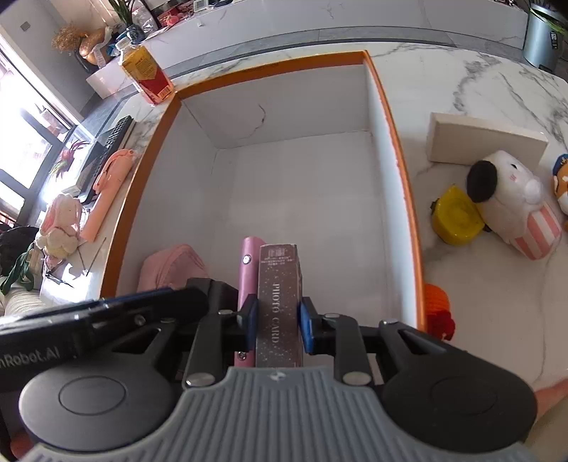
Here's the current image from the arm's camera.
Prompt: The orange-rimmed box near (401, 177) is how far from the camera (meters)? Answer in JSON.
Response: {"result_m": 0.148}

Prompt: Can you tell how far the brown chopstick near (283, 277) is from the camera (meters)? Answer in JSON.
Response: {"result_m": null}

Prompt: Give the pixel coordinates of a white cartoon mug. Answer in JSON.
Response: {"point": null}

